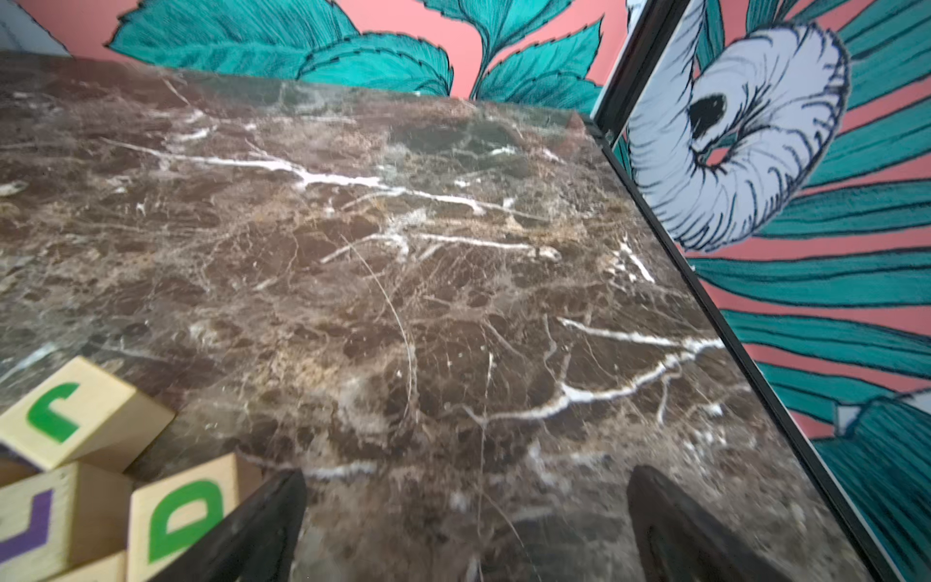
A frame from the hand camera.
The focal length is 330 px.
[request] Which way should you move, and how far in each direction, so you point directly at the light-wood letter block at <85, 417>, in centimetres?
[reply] To point right at the light-wood letter block at <85, 417>, I need to shift 13.4 cm left and 0.1 cm up.
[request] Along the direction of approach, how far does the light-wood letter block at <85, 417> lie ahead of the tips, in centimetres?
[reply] The approach depth from the fingertips to the light-wood letter block at <85, 417> is about 2.2 cm.
